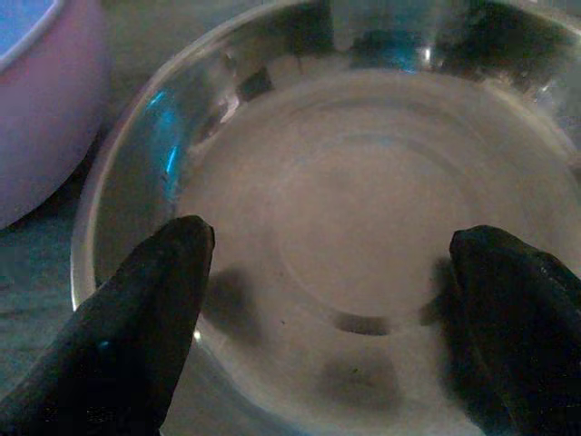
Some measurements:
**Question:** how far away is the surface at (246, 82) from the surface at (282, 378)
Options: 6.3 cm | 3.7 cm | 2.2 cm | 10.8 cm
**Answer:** 10.8 cm

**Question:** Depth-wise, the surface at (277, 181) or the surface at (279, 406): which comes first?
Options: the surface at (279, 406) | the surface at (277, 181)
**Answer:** the surface at (279, 406)

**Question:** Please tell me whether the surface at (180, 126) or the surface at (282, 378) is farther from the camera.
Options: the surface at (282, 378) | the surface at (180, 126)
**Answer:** the surface at (180, 126)

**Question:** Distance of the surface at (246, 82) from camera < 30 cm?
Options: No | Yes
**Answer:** Yes

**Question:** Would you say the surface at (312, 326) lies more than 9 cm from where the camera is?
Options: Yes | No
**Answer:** Yes

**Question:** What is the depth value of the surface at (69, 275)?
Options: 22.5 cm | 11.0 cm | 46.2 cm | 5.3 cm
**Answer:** 11.0 cm

